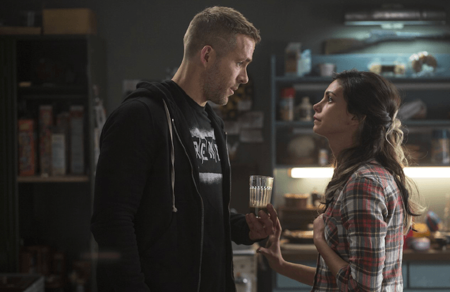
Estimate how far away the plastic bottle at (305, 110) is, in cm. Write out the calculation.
Opposite edges: (305, 96), (305, 121)
Physical size: about 21.0 cm
Size in the image = 121 - 96 = 25 px
Focal length: about 440 px
Distance = focal length * physical size / size in the image = 440 * 21.0 / 25 = 369.6 cm
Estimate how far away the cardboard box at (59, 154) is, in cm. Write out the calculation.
Opposite edges: (58, 133), (58, 176)
Physical size: about 35.0 cm
Size in the image = 176 - 133 = 43 px
Distance = focal length * physical size / size in the image = 440 * 35.0 / 43 = 358.1 cm
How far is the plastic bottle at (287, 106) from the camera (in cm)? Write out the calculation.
Opposite edges: (287, 87), (286, 121)
Physical size: about 28.6 cm
Size in the image = sqrt((287 - 286)^2 + (121 - 87)^2) = 34 px
Distance = focal length * physical size / size in the image = 440 * 28.6 / 34 = 370.1 cm
